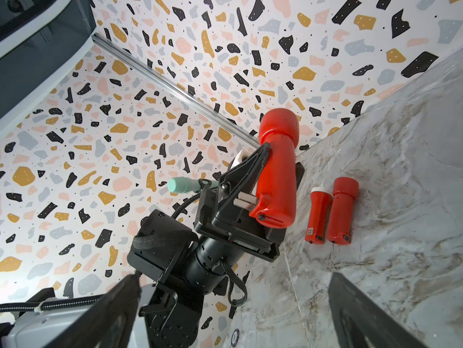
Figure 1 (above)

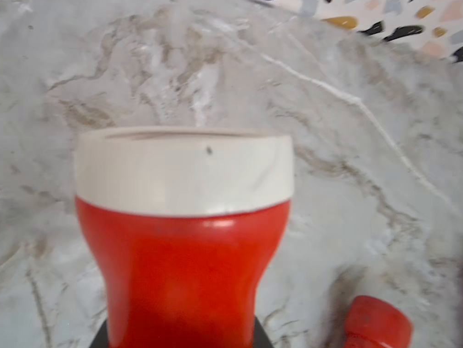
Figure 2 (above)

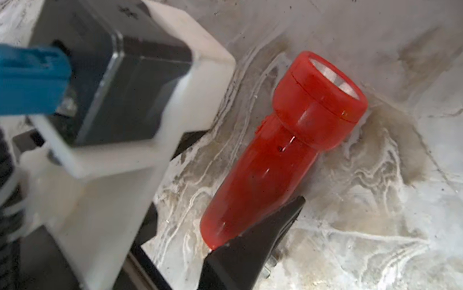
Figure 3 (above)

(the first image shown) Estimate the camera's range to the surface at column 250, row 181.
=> 0.182 metres.
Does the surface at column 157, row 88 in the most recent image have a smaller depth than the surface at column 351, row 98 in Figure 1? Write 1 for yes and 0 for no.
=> 1
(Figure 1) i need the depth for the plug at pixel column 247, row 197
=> 0.175 metres.
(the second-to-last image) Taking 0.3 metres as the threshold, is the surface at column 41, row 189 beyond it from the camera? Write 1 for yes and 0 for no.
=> 0
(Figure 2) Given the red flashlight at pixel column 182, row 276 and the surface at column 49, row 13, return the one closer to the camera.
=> The red flashlight at pixel column 182, row 276.
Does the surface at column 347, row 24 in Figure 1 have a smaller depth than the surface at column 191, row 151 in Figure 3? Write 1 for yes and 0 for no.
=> 0
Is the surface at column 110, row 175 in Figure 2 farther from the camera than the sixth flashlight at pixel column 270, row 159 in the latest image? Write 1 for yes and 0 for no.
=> 0
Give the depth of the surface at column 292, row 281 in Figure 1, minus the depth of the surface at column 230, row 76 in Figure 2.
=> 0.099 metres.
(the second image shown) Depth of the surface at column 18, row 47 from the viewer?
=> 0.232 metres.
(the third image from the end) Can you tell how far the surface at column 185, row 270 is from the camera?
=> 0.255 metres.
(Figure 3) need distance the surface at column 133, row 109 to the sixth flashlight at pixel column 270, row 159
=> 0.105 metres.
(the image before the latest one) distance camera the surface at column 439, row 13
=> 0.506 metres.
